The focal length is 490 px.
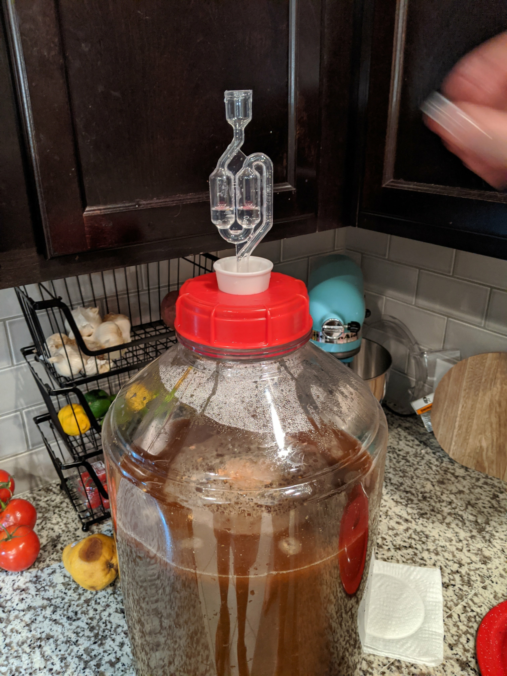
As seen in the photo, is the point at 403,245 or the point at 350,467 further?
the point at 403,245

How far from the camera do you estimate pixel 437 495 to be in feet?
3.14

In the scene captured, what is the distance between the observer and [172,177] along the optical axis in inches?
25.3

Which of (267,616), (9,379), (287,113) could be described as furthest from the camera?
(9,379)

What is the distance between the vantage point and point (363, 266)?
1.29m

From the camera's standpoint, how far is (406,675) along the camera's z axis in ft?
2.13

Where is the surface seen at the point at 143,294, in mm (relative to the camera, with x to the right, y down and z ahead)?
(-227, -90, 1017)

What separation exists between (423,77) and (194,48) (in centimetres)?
33

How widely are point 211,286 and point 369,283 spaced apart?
0.84m

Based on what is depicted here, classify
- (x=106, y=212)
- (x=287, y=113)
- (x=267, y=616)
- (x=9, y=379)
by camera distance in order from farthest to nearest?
1. (x=9, y=379)
2. (x=287, y=113)
3. (x=106, y=212)
4. (x=267, y=616)

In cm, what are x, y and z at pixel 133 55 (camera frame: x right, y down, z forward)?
(-14, -33, 57)

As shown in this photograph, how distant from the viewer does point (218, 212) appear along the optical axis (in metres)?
0.55

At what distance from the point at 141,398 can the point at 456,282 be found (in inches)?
31.3

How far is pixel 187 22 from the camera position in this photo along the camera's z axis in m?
0.60

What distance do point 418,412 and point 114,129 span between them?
839mm

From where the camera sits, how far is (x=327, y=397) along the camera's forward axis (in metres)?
0.56

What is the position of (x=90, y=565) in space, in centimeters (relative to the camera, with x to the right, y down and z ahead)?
(-24, 34, 74)

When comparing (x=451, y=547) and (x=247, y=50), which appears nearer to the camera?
(x=247, y=50)

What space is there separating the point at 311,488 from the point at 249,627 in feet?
0.53

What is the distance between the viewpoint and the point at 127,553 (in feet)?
1.89

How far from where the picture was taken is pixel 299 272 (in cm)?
127

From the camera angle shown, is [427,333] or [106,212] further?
[427,333]

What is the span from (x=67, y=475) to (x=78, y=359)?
1.02ft
